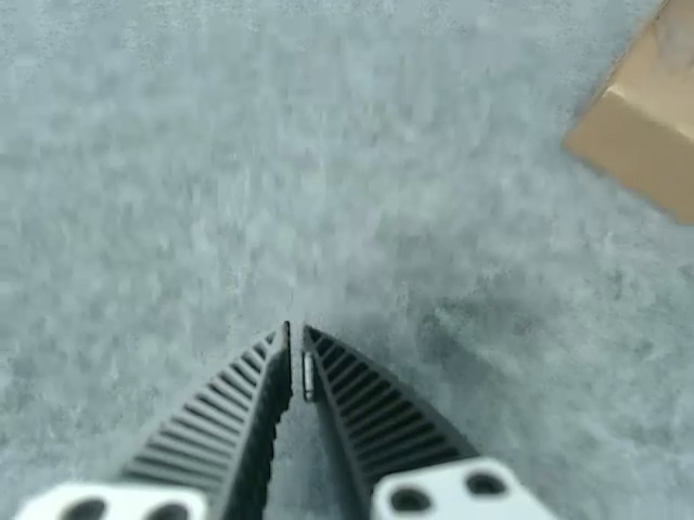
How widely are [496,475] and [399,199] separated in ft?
0.44

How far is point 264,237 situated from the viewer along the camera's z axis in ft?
0.60

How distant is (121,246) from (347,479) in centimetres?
12.9

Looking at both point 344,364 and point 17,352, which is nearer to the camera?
point 344,364

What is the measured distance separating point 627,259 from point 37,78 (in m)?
0.24

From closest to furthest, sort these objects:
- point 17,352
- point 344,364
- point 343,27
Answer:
point 344,364, point 17,352, point 343,27

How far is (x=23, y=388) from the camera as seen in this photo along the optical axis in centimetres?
15.6

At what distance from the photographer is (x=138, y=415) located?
15.8cm

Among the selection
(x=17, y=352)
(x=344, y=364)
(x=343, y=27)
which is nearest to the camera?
(x=344, y=364)

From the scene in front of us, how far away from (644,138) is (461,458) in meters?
0.17

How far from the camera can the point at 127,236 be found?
0.586 feet

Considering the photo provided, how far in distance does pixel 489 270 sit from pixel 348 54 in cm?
11.4

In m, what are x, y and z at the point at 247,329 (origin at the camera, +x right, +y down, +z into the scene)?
(-0.032, 0.025, 0.171)

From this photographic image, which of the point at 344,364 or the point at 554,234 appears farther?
the point at 554,234

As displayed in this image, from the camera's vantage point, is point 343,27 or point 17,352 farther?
point 343,27

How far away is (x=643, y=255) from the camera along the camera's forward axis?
0.20m

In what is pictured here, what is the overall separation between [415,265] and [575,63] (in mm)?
141

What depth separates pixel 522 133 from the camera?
0.719 ft

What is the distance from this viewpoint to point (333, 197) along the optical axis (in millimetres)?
194

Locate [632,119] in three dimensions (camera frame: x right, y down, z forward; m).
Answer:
(0.117, -0.055, 0.197)

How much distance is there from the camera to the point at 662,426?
7.10 inches

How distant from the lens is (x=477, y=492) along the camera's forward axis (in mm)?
78

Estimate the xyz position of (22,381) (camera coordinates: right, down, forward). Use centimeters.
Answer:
(-10.1, 3.9, 15.7)
